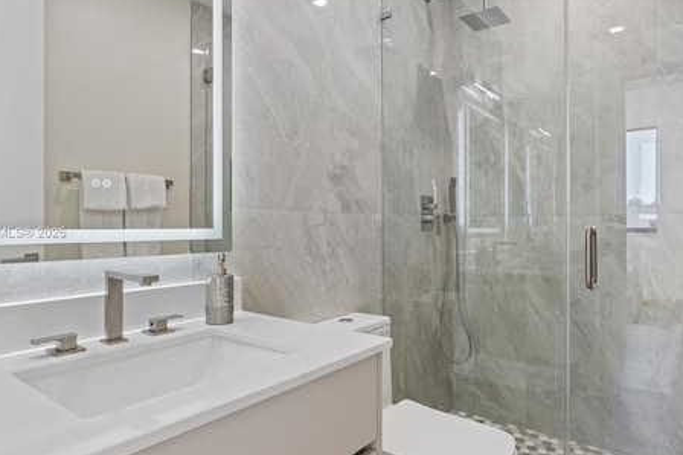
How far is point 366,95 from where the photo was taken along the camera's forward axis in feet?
6.84

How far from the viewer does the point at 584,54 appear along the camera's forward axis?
197cm

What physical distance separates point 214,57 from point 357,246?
37.5 inches

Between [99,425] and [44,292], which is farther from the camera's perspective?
[44,292]

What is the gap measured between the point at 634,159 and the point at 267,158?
158cm

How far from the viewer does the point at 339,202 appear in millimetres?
1885

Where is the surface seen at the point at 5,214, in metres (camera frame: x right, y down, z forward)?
(-0.70, -0.03, 0.99)

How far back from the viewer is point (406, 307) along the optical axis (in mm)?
2246

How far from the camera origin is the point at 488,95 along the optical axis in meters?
2.23

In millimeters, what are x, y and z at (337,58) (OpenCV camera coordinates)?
(-12, -694, 1912)

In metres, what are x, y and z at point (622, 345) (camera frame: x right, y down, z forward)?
(1.26, 0.53, 2.00)

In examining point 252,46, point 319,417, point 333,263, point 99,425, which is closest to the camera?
point 99,425

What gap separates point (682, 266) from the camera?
6.27 ft

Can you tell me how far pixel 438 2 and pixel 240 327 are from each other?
1965mm

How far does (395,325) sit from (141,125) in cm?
143

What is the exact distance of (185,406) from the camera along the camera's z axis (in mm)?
666

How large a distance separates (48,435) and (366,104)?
1772 mm

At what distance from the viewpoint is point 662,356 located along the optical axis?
1945mm

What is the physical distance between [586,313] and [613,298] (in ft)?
0.48

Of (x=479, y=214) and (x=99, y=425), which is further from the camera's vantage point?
(x=479, y=214)

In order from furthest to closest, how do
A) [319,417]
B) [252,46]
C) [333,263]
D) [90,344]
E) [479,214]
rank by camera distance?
[479,214] → [333,263] → [252,46] → [90,344] → [319,417]

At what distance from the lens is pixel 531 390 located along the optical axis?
2.09m

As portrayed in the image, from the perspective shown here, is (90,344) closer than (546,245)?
Yes
